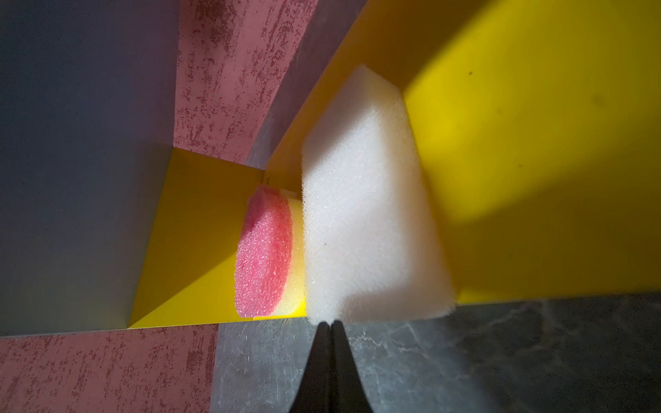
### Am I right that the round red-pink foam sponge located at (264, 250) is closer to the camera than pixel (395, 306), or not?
No.

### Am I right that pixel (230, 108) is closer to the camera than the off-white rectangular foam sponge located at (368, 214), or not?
No.

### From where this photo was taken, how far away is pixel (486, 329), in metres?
Somewhere near 0.085 metres.

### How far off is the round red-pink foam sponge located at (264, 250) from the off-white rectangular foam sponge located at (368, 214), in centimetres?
9.6 centimetres or so.

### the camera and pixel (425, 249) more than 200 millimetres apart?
No.

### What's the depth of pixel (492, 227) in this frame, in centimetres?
7.9 centimetres from the camera.

